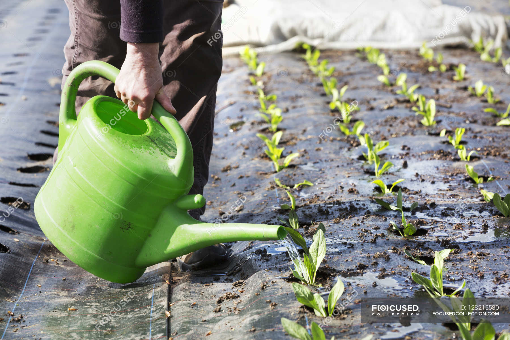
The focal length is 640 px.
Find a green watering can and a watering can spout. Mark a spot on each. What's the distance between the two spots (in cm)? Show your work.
Green watering can: pixel (126, 189), depth ≈ 118.6 cm
Watering can spout: pixel (197, 233), depth ≈ 121.2 cm
Offset across the image ≈ 15.5 cm
Depth offset = 121.2 - 118.6 = 2.6 cm
Straight-line distance = √(offset across the image² + depth offset²) = √(15.5² + 2.6²) = 15.7 cm
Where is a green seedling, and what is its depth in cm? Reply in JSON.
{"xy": [311, 258], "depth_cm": 122.2}
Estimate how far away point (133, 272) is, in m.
1.277
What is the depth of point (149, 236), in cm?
123.7
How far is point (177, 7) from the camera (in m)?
1.409
